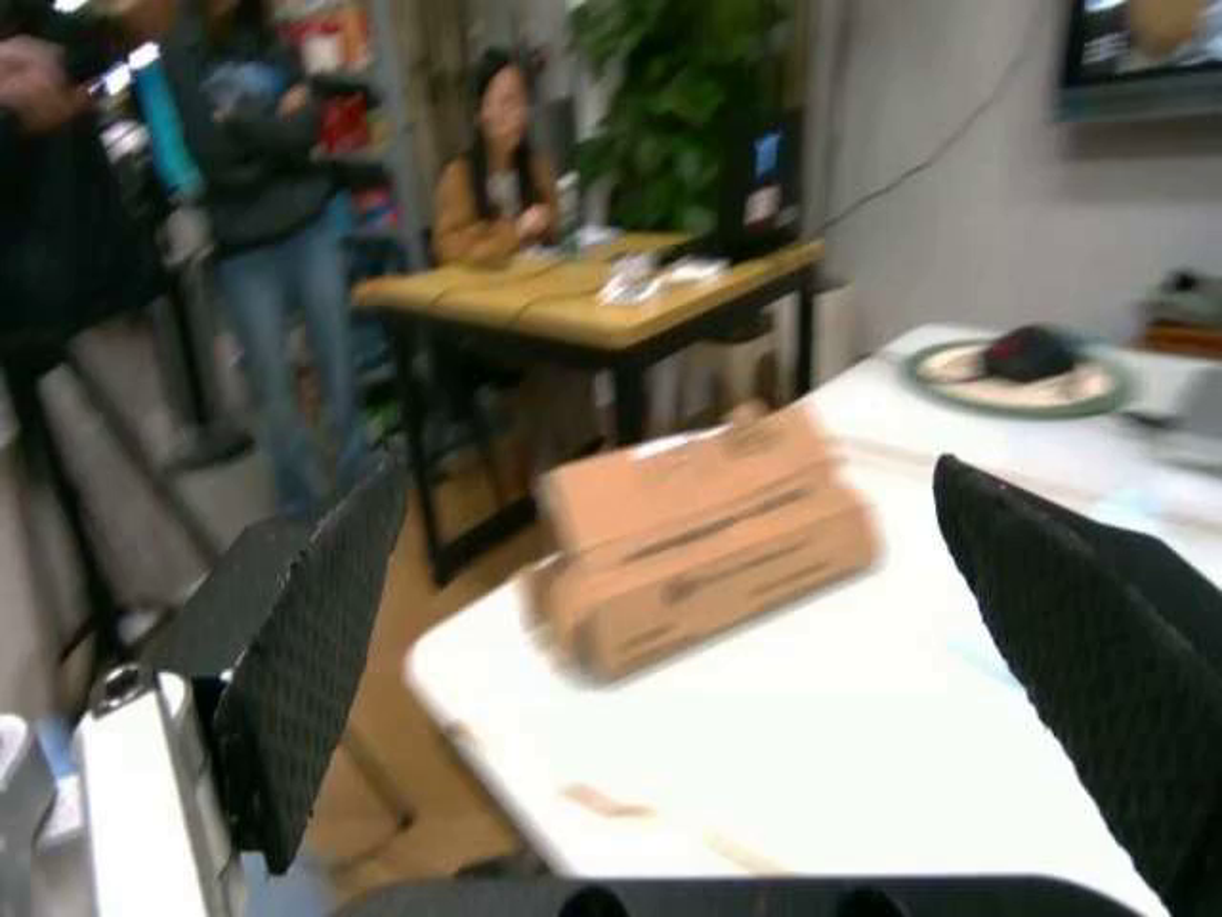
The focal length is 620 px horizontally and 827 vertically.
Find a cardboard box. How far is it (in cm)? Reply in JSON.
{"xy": [684, 539], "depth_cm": 40.4}
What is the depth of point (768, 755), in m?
0.31
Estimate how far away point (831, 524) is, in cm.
42.1
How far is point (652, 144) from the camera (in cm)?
247.5
